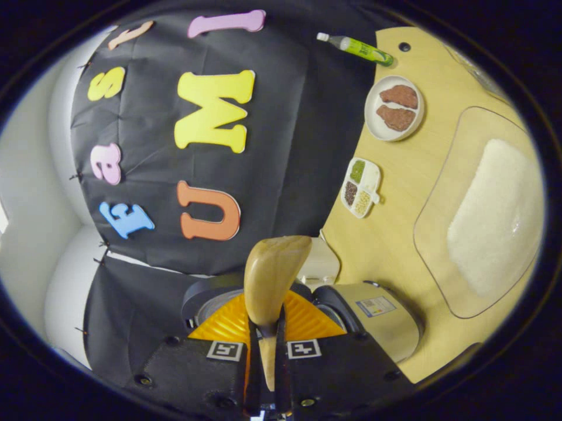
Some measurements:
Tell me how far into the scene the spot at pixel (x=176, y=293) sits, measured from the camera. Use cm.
77.2 centimeters
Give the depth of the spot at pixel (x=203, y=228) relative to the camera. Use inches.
30.1 inches
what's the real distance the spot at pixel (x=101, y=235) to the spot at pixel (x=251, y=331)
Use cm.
123.6 centimeters
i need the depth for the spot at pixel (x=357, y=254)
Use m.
0.512 meters
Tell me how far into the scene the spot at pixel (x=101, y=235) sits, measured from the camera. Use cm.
72.4 centimeters
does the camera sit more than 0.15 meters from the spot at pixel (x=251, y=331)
No
